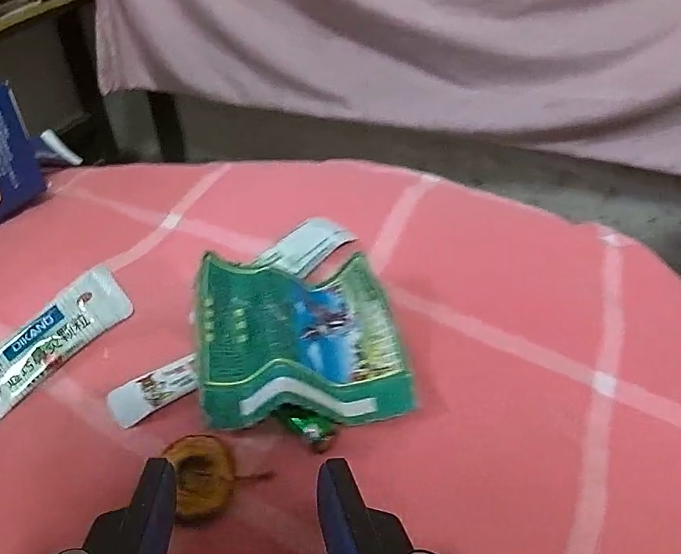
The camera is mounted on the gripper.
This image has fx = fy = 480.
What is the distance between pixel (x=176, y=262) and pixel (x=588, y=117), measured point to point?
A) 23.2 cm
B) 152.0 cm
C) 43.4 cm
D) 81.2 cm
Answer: D)
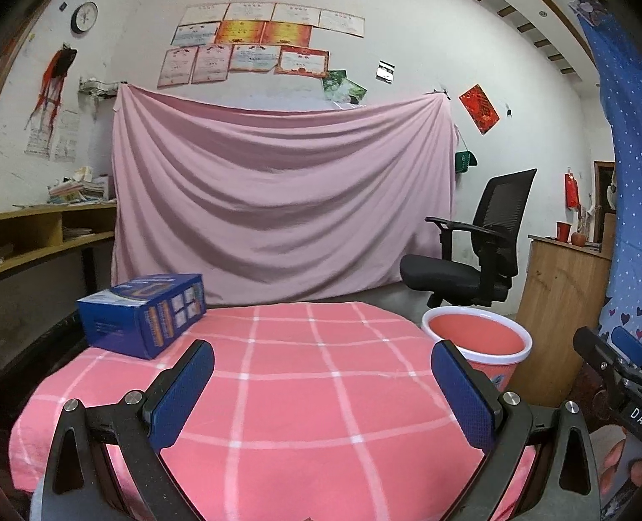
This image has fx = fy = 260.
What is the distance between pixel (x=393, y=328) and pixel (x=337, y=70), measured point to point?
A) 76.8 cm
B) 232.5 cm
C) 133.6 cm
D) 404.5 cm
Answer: C)
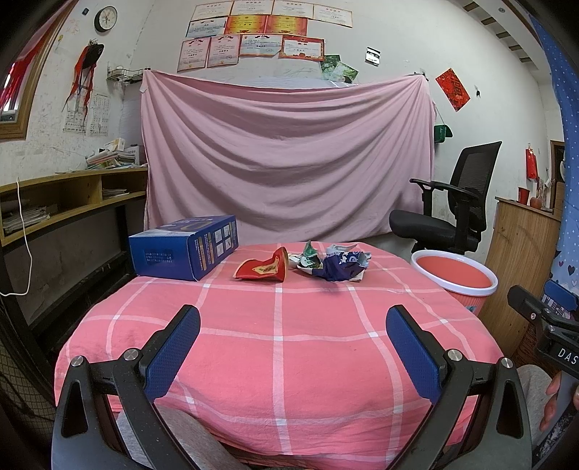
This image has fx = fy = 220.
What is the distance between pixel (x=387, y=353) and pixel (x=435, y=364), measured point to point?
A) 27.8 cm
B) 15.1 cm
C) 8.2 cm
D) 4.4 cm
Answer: B)
